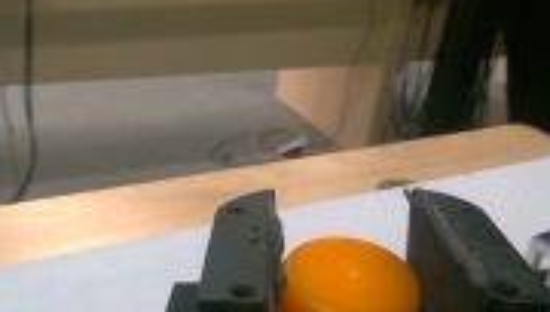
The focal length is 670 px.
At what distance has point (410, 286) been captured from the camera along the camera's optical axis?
101 millimetres

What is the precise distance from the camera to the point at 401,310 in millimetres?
96

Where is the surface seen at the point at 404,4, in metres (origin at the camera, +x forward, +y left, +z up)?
(1.878, -0.355, 0.407)

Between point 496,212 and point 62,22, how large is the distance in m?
1.226

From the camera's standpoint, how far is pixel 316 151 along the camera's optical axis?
7.038 ft

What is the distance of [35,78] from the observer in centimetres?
153.3

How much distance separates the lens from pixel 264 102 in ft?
8.204

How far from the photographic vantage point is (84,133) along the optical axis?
6.884 feet

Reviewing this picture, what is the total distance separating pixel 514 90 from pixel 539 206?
1.151m

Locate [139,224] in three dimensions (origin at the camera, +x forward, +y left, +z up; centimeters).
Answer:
(48.1, 9.9, -5.1)

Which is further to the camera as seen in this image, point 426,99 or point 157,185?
point 426,99

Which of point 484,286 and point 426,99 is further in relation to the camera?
point 426,99

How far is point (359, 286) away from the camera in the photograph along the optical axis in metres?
0.098

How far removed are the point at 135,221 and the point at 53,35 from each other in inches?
45.04

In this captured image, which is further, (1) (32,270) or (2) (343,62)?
(2) (343,62)

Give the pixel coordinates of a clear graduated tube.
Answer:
(346,310)

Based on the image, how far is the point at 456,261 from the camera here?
0.087 metres

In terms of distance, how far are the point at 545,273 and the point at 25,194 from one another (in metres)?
1.599
